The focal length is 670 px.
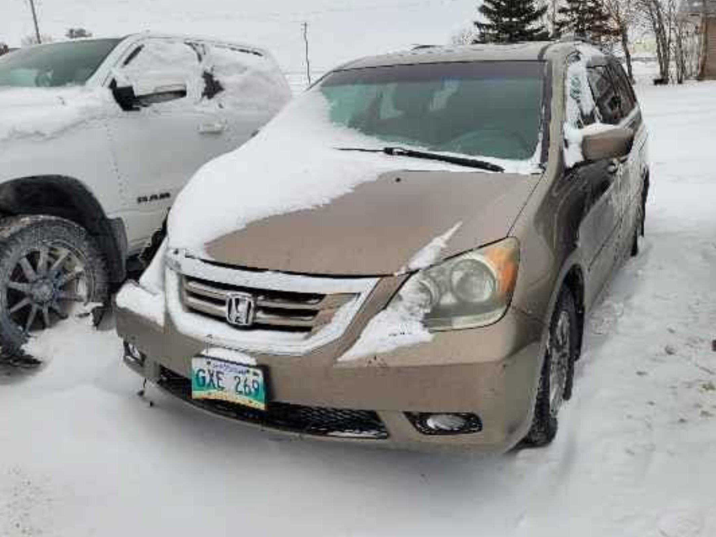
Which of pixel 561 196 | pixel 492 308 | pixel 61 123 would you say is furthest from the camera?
pixel 61 123

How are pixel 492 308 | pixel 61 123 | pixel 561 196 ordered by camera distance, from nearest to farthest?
1. pixel 492 308
2. pixel 561 196
3. pixel 61 123

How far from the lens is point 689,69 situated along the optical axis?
46.7 m

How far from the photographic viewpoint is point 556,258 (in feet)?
8.51

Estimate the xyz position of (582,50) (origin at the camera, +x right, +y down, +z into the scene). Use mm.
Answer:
(1374, -1329, 4086)

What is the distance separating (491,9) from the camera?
1408 inches

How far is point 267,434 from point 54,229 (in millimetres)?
1640

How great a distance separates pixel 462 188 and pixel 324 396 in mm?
1008

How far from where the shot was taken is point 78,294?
3782 millimetres

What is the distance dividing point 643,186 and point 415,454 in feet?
11.7

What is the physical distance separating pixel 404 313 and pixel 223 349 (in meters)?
0.67

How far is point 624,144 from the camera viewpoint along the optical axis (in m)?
3.09

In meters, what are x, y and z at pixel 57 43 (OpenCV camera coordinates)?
(-2.17, -1.62, 4.81)

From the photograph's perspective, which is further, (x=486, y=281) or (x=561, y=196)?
(x=561, y=196)

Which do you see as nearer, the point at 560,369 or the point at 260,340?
the point at 260,340

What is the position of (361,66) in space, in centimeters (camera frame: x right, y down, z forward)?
(2, -121, 401)

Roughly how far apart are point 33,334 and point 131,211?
3.10ft

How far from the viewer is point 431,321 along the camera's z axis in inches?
90.2

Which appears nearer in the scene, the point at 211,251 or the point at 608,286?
the point at 211,251

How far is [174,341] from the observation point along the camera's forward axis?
2.58 metres

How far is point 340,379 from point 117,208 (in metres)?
2.34

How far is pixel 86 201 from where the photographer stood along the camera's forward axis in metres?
3.88

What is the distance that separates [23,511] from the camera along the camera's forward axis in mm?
2505
